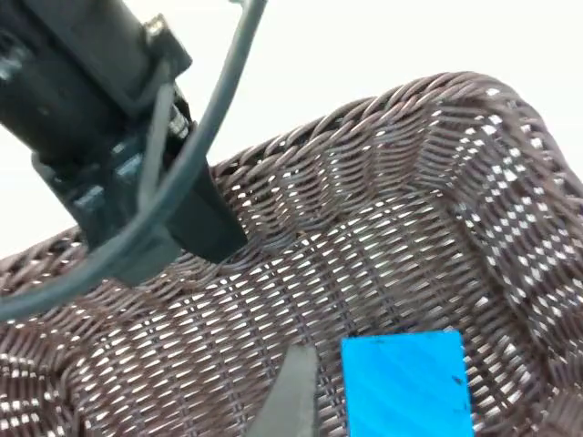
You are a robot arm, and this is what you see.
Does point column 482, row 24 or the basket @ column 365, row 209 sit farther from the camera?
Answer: Point column 482, row 24.
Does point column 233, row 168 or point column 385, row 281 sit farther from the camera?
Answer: Point column 385, row 281.
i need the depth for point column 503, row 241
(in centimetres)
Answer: Approximately 31.9 cm.
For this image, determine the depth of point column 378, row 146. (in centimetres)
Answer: Approximately 30.3 cm.
